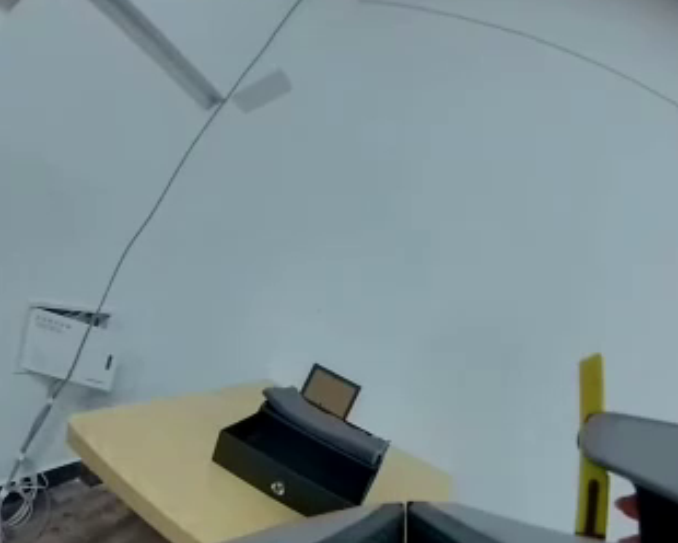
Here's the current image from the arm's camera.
Which one's further back, point (123, 434) or point (202, 371)?
=> point (202, 371)
Looking at this photo, what's the depth of point (147, 75)?
=> approximately 85.9 centimeters
Distance, point (202, 371) to point (147, 75)?
=> approximately 88.6 centimeters
